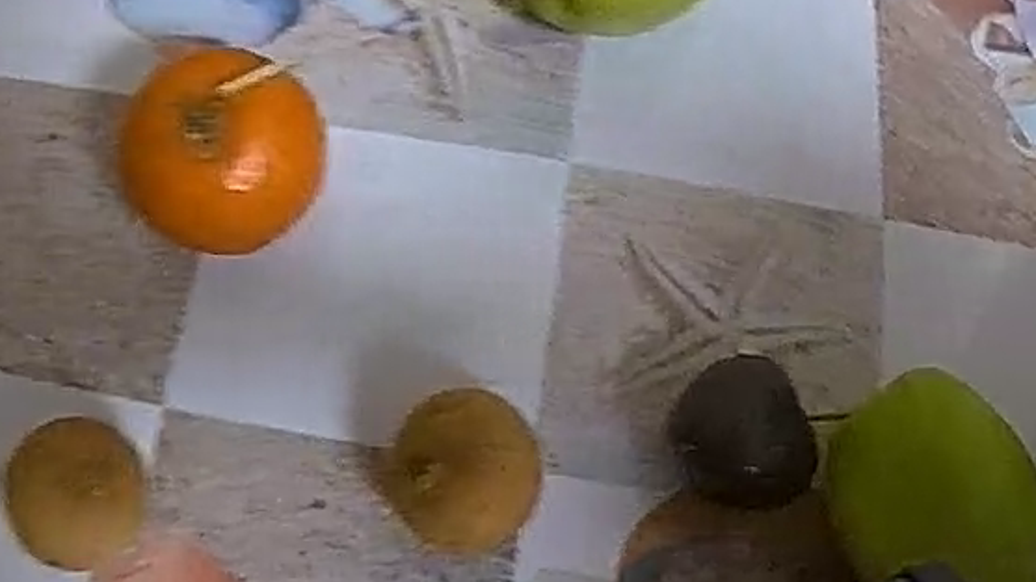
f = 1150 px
Q1. how wide the small brownish-yellow round fruit at x=456, y=476 is? Round it.
A1. 1 inch.

Q2. For this image, determine the depth of the green fruit at x=932, y=476.
A) 7 inches
B) 2 inches
C) 3 inches
A2. A) 7 inches

Q3. distance from camera to the small brownish-yellow round fruit at x=456, y=476?
A) 14 inches
B) 7 inches
C) 10 inches
A3. B) 7 inches

